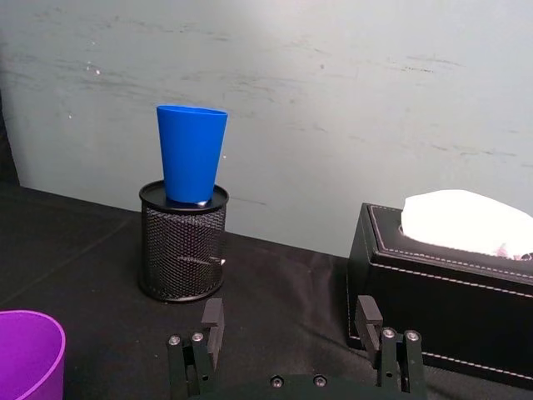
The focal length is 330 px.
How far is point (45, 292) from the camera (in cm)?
30.0
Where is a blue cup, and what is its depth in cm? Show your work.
Pixel: (191, 131)
Opposite edges: (161, 151), (218, 158)
Size in the image = sqrt((218 - 161)**2 + (158 - 151)**2) = 57 px
Actual size ~ 5.0 cm
Depth = focal length * actual size / size in the image = 330 * 5.0 / 57 = 28.9 cm
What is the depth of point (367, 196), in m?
0.664
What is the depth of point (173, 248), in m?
0.291
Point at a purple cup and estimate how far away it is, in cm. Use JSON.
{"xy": [32, 337], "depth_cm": 16.6}
